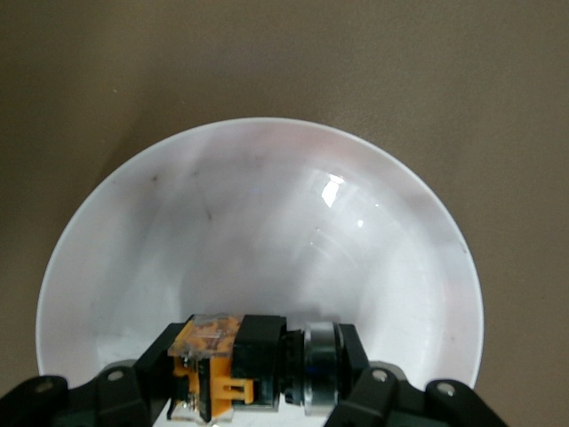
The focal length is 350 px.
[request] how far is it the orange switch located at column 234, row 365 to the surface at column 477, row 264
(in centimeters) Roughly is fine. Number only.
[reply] 12
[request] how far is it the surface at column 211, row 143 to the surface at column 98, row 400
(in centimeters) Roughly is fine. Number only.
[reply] 9
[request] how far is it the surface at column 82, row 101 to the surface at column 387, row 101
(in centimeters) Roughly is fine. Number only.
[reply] 13
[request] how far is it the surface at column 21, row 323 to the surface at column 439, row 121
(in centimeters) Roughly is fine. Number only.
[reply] 21
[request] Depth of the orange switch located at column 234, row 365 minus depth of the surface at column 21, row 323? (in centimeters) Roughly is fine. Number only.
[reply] -3
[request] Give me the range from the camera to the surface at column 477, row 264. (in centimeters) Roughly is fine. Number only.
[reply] 16
